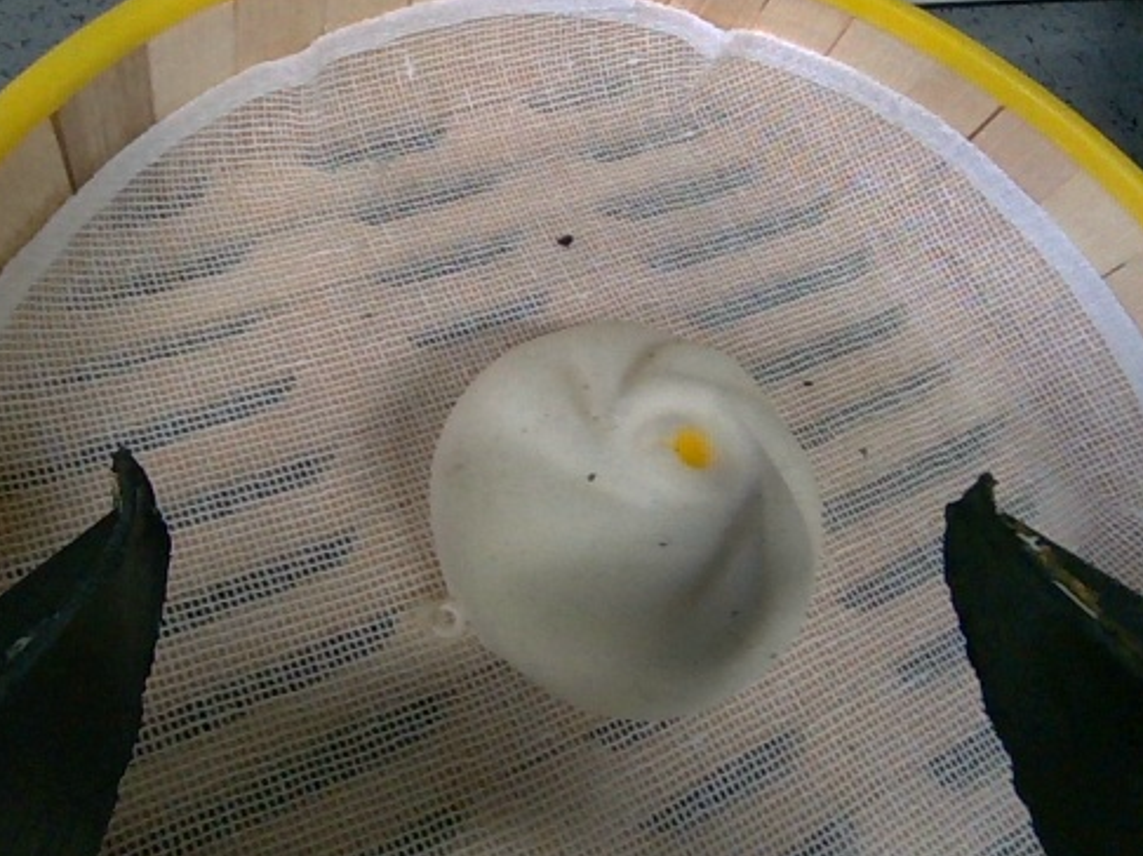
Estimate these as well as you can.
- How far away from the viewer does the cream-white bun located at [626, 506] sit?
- 117 mm
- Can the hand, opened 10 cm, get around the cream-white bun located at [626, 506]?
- yes
